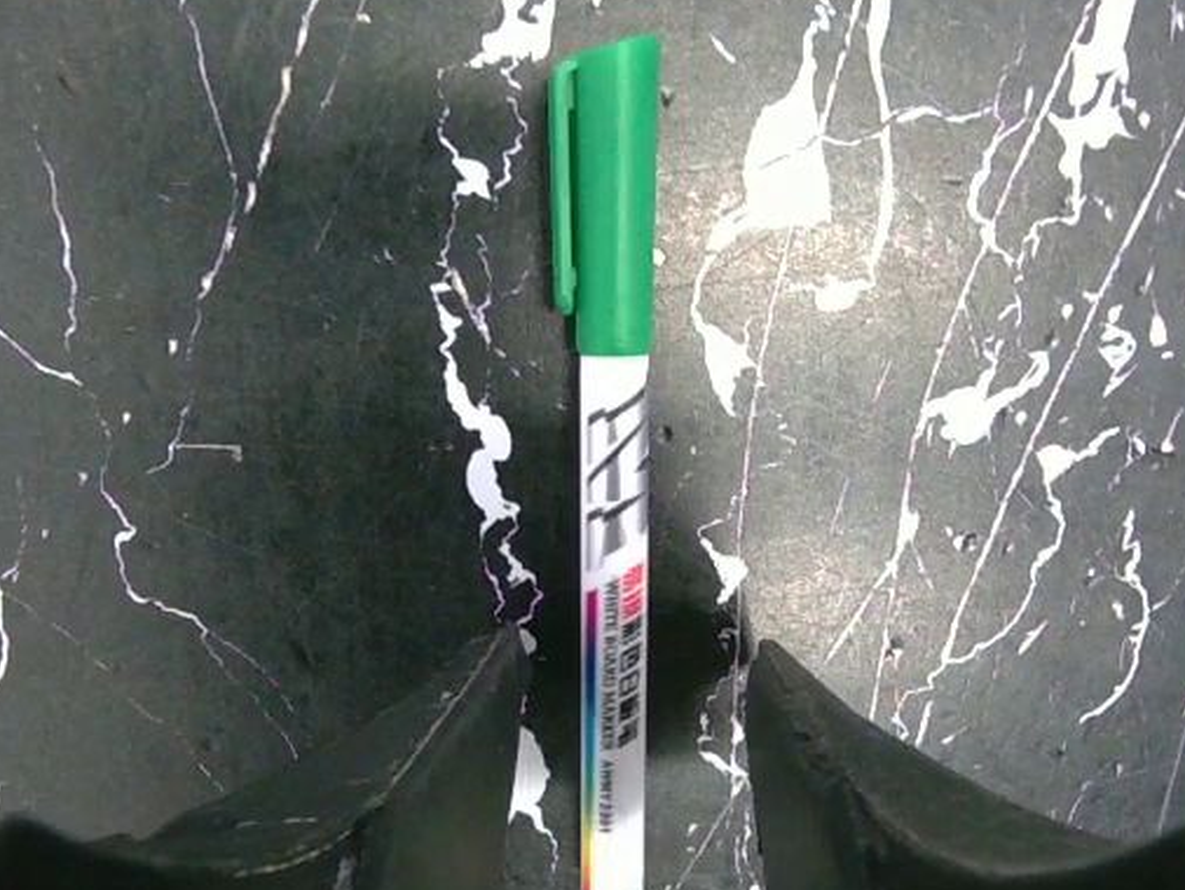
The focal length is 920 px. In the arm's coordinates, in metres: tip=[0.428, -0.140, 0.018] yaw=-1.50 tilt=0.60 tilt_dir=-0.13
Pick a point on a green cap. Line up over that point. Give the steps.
Green cap: pixel (605, 90)
Spot straight below the gripper: (628, 652)
Error right in the picture: about -0.003 m
Error up in the picture: about 0.081 m
Picture right, in the arm's axes = (cos(yaw), sin(yaw)) = (cos(-1.50), sin(-1.50)) = (0.071, -0.997)
Picture up, in the arm's axes = (-sin(yaw), cos(yaw)) = (0.997, 0.071)
Move = error right * picture right + error up * picture up = -0.003 * (0.071, -0.997) + 0.081 * (0.997, 0.071) = (0.081, 0.009) m
Target = tip + move = (0.428, -0.140) + (0.081, 0.009) = (0.509, -0.131) m
Length of the move = sqrt(0.081^2 + 0.009^2) = 0.081 m
Lined up to begin with (within 0.02 m)? 0.081 >= 0.02, so no
